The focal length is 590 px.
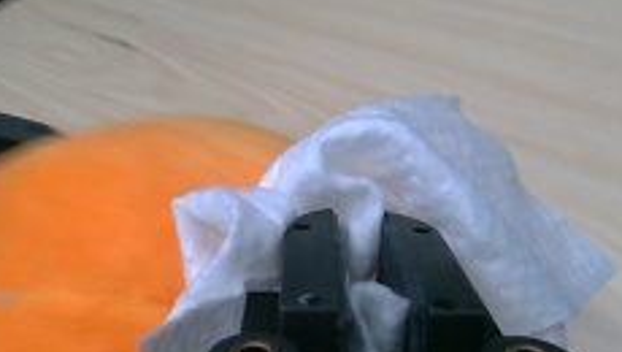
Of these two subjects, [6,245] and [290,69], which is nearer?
[6,245]

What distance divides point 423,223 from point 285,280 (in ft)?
0.099

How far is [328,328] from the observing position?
0.072 meters

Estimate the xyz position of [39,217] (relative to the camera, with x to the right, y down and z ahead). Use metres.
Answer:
(-0.060, 0.009, 0.127)

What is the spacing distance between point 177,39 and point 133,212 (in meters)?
0.262

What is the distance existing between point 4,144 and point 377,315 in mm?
127

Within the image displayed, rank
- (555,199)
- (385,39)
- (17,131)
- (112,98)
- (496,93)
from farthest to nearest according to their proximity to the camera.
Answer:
1. (112,98)
2. (385,39)
3. (496,93)
4. (555,199)
5. (17,131)

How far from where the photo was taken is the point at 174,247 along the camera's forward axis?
118 millimetres

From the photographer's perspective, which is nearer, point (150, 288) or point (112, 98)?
point (150, 288)

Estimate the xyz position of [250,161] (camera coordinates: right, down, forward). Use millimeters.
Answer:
(-14, -3, 134)

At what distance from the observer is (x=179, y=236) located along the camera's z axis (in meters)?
0.108

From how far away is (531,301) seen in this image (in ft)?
0.326

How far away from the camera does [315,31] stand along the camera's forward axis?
1.082 feet

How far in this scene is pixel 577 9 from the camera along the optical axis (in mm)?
284

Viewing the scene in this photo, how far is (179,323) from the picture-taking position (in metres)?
0.091

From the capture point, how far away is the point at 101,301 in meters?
0.111

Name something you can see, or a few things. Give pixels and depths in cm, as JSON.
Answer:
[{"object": "white wipe", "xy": [401, 182], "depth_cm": 10.2}]
